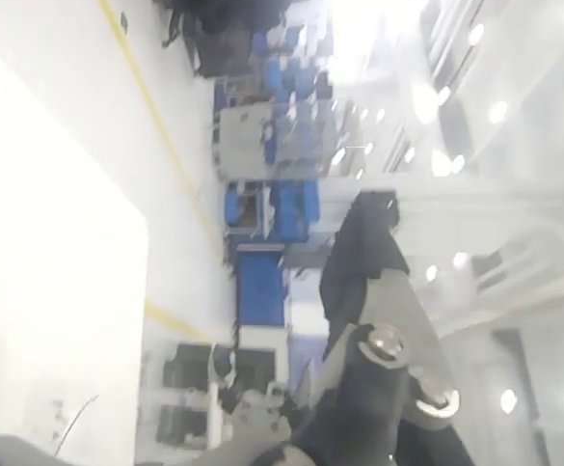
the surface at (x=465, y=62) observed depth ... 6.3 m
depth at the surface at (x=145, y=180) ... 2.9 m
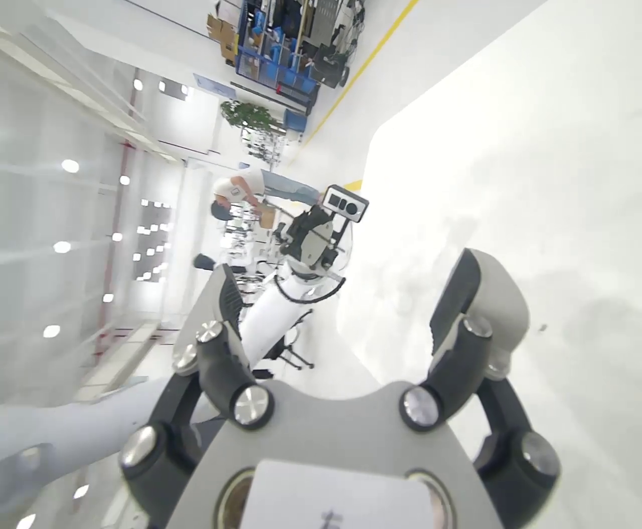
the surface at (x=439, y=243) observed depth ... 0.4 m
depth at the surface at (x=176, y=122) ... 5.4 m
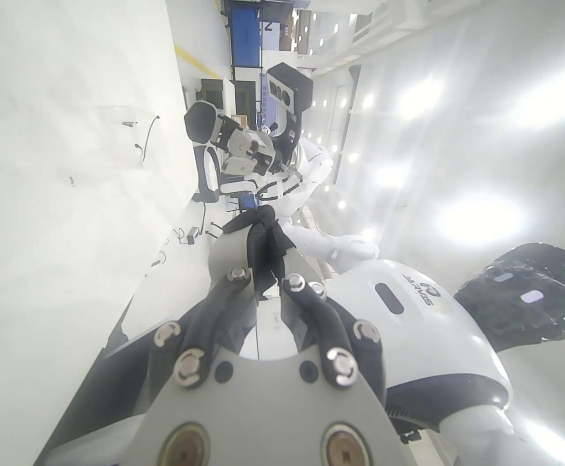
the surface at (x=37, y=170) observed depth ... 0.2 m
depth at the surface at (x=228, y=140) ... 0.3 m
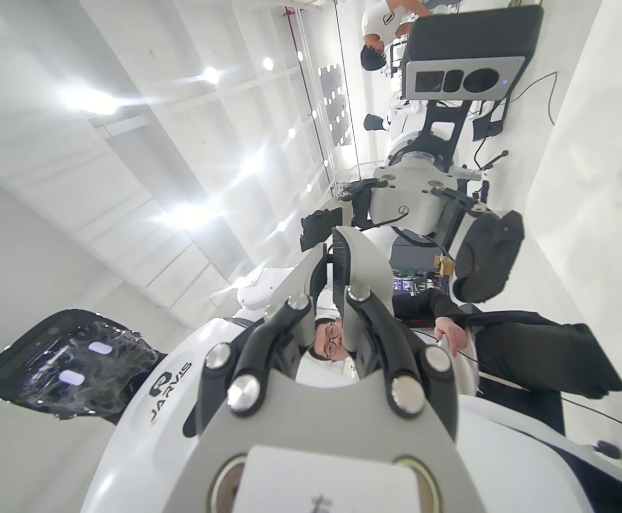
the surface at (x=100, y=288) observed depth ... 3.5 m
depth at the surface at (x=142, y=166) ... 3.6 m
